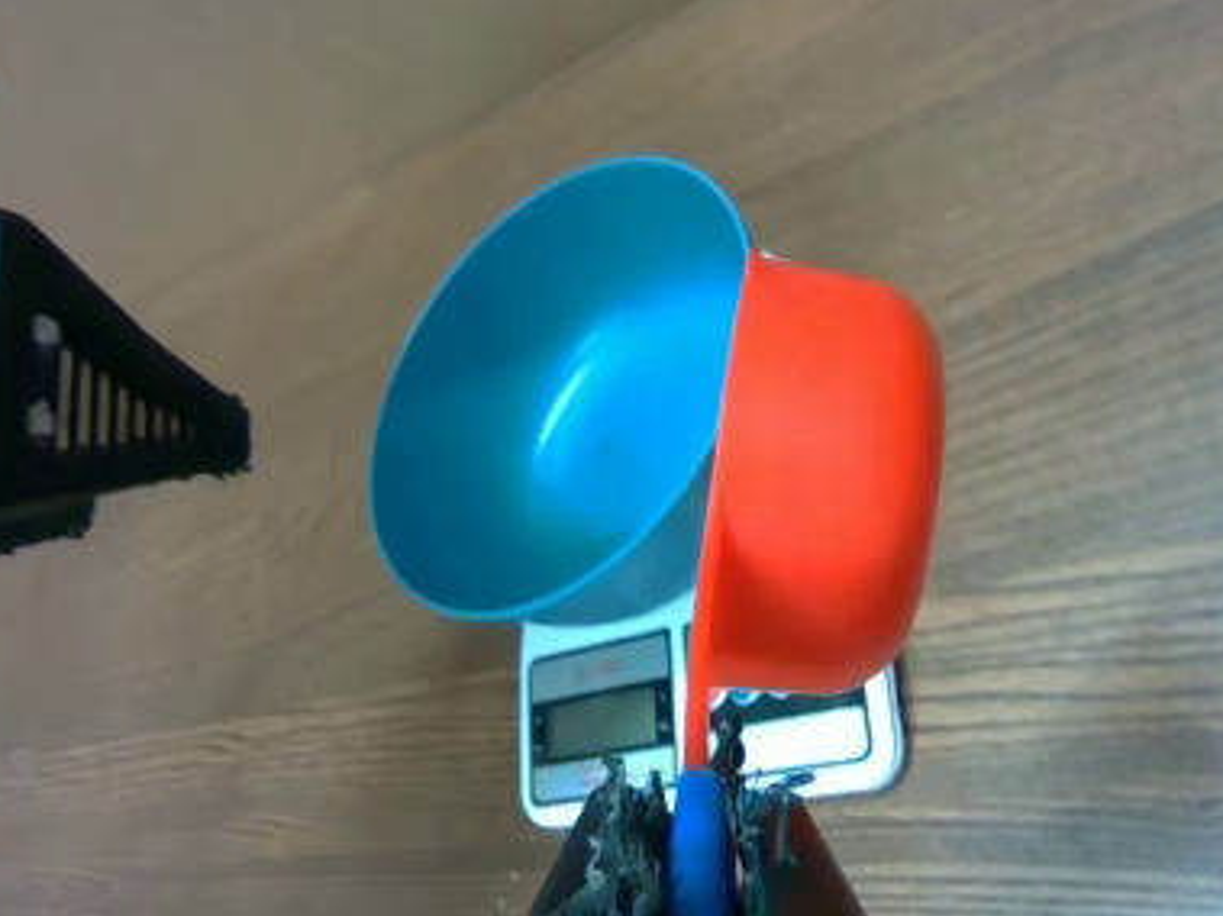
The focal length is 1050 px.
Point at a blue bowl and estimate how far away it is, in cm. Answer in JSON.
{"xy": [556, 385], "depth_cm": 42.3}
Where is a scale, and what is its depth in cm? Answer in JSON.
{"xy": [598, 672], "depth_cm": 39.0}
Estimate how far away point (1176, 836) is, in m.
0.282
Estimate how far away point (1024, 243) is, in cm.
38.7
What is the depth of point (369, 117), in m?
0.667
